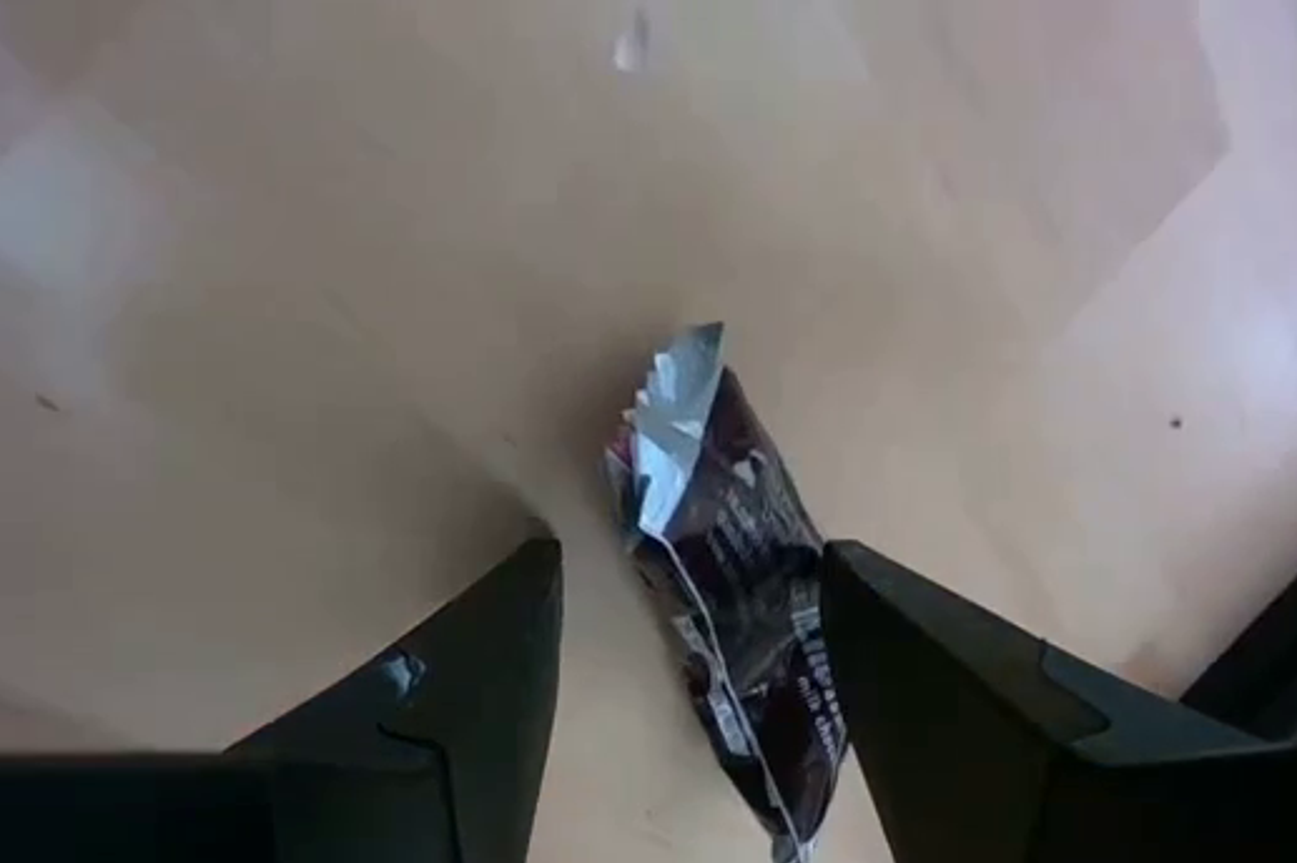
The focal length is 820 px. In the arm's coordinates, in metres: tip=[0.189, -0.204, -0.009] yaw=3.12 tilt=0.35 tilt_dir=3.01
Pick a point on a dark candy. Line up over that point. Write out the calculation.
Dark candy: at (726, 603)
Spot straight below the gripper: (712, 584)
Gap right in the picture ≈ -0.001 m
Gap up in the picture ≈ 0.002 m
Picture right, in the arm's axes = (cos(yaw), sin(yaw)) = (cos(3.12), sin(3.12)) = (-1.000, 0.022)
Picture up, in the arm's axes = (-sin(yaw), cos(yaw)) = (-0.022, -1.000)
Move = gap right × picture right + gap up × picture up = -0.001 × (-1.000, 0.022) + 0.002 × (-0.022, -1.000) = (0.001, -0.002) m
New position = tip + move = (0.189, -0.204) + (0.001, -0.002) = (0.190, -0.206) m
Distance to move = √(0.001² + (-0.002)²) = 0.002 m
Lined up already (within 0.02 m)? 0.002 < 0.02, so yes
